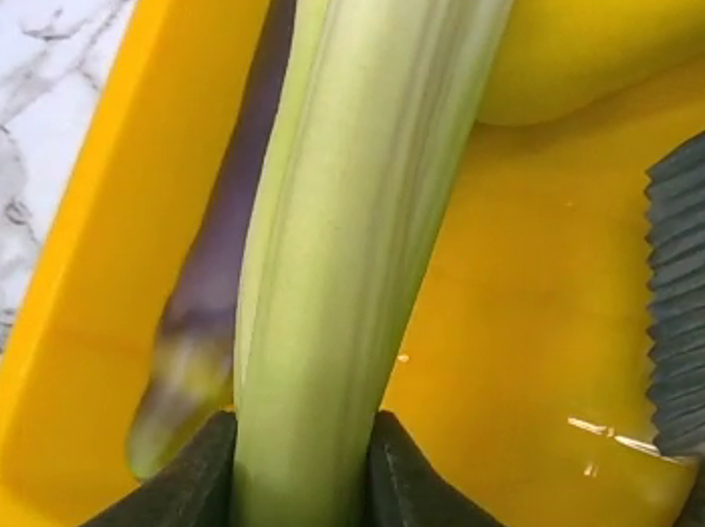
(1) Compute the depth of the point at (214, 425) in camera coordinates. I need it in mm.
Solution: 132 mm
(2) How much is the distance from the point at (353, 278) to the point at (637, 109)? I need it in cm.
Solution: 11.9 cm
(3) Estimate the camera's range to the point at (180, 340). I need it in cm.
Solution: 19.1 cm
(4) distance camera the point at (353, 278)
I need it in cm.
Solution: 11.2 cm
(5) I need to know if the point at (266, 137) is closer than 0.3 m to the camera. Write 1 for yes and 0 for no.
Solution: 1
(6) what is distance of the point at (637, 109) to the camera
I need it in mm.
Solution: 199 mm
